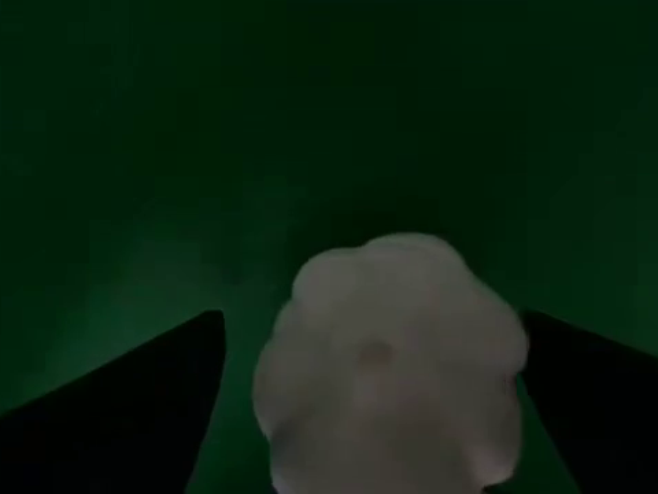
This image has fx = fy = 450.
The image puts the spot at (229,98) at a depth of 11cm.
The spot at (354,448) is at a depth of 8cm.
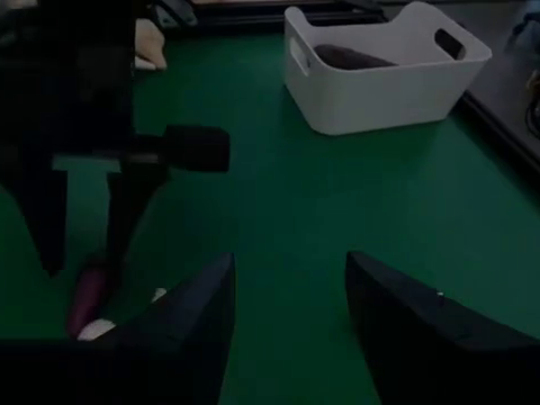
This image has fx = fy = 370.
The image puts the spot at (339,128) at a depth of 39cm.
The spot at (217,167) is at a depth of 22cm.
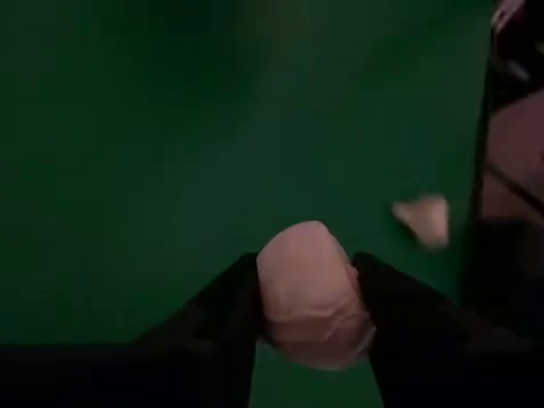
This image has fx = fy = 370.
The image puts the spot at (447,188) at a depth of 33cm.
The spot at (203,119) is at a depth of 24cm.
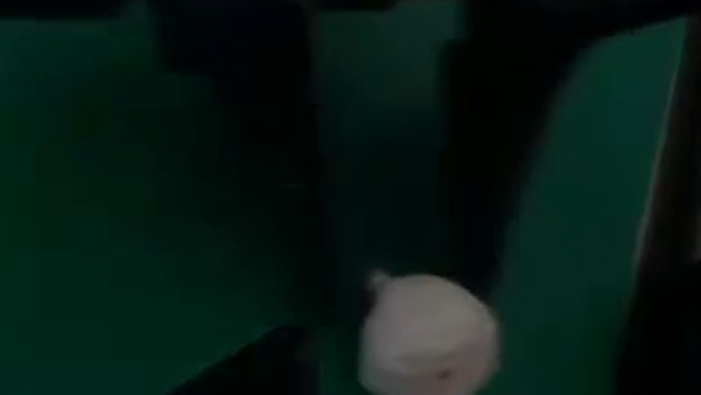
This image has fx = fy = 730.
The image puts the spot at (325,152) at a depth of 22cm.
The spot at (179,287) is at a depth of 19cm.
